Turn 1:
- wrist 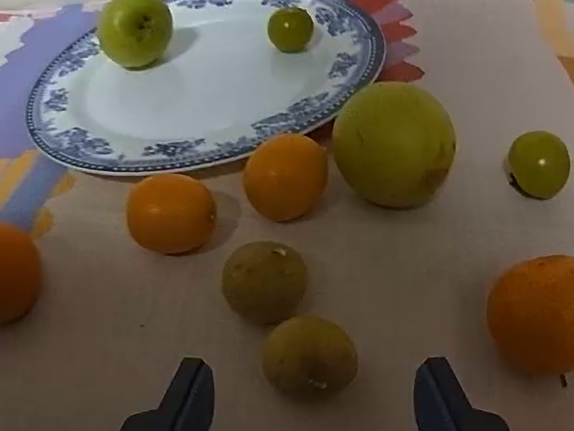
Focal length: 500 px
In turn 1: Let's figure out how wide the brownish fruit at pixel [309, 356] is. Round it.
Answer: Something like 0.03 m.
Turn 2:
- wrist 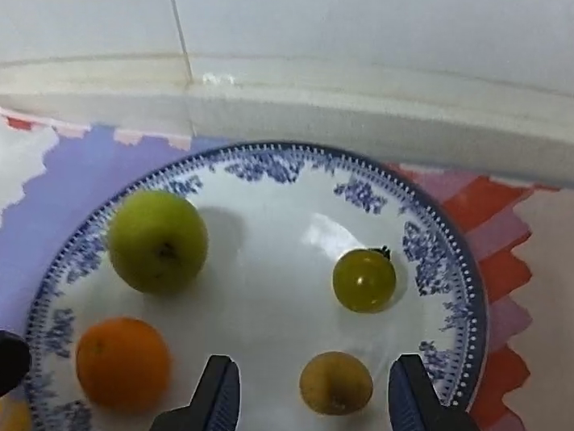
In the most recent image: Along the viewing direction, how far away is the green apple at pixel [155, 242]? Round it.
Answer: Maybe 0.22 m.
